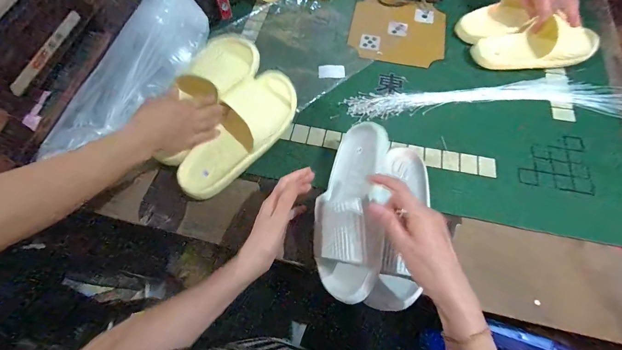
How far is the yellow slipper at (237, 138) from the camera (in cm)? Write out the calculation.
Edges: (181, 187), (290, 79)
Actual span parallel to the image plane ≈ 25.1 cm
Apparent span = sqrt((290 - 181)^2 + (187 - 79)^2) = 153 px
Focal length ≈ 290 px
Depth = focal length * actual span / apparent span = 290 * 25.1 / 153 = 47.6 cm
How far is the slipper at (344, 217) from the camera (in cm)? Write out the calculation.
Edges: (358, 123), (345, 303)
Actual span parallel to the image plane ≈ 25.6 cm
Apparent span = sqrt((358 - 345)^2 + (303 - 123)^2) = 180 px
Depth = focal length * actual span / apparent span = 290 * 25.6 / 180 = 41.2 cm
